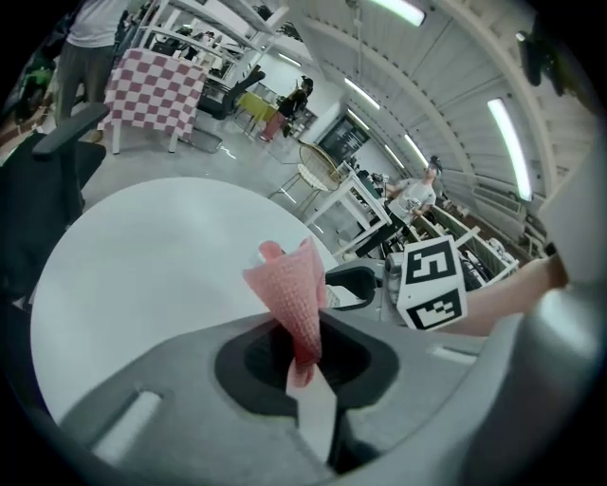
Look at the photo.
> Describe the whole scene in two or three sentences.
A grey gripper holds a piece of pink textured cloth near a round white table, with a second device bearing black-and-white square markers beside it. Behind them is a large indoor workspace with chairs, tables, shelving and a few people. Long bright lights hang from the ceiling.
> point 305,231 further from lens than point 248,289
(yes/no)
Yes
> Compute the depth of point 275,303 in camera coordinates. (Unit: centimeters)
Its depth is about 7.1 cm.
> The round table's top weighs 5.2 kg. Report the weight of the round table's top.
5.2 kg
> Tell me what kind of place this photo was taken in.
It was taken in a large indoor workspace that looks like a workshop or lab.
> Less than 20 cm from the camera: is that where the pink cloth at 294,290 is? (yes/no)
Yes
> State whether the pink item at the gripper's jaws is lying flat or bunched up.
Bunched up
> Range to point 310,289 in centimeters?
Estimated at 7.7 cm.
